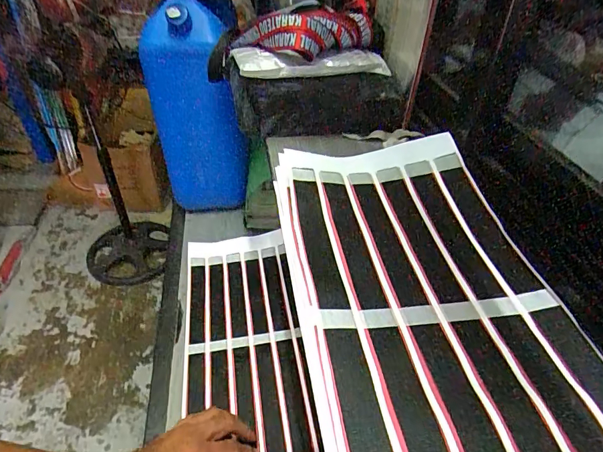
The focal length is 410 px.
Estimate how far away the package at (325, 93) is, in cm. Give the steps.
Endpoints: (232, 95), (403, 96)
Real span ~ 25.3 cm
Span in pixels = sqrt((403 - 232)**2 + (96 - 95)**2) = 171 px
Depth = focal length * real span / span in pixels = 410 * 25.3 / 171 = 60.7 cm
